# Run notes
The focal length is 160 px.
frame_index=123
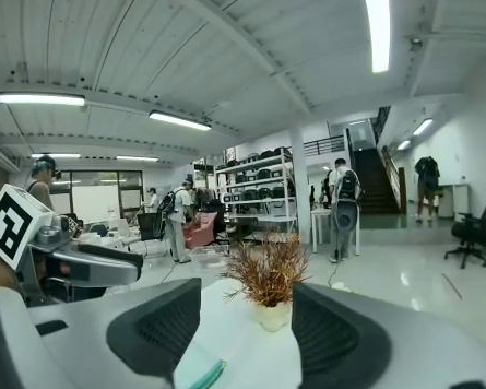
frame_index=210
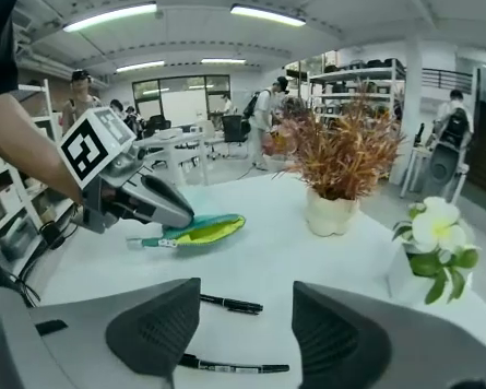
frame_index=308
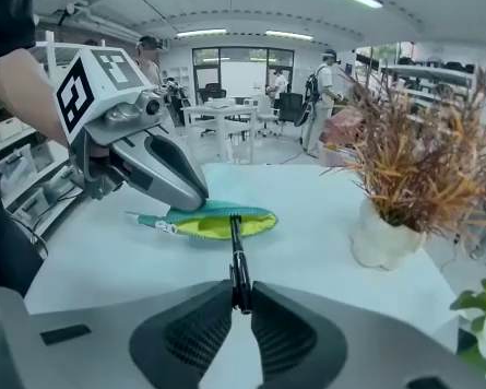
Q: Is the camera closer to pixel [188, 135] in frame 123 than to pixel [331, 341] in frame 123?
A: no
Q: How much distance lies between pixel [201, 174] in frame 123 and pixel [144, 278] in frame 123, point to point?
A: Close to 333 cm.
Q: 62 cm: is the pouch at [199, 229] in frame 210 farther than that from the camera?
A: no
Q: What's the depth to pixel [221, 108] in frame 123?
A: Looks like 295 cm.
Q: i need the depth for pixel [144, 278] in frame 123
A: That's 214 cm.
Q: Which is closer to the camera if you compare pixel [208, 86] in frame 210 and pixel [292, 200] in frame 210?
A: The closer one is pixel [292, 200] in frame 210.
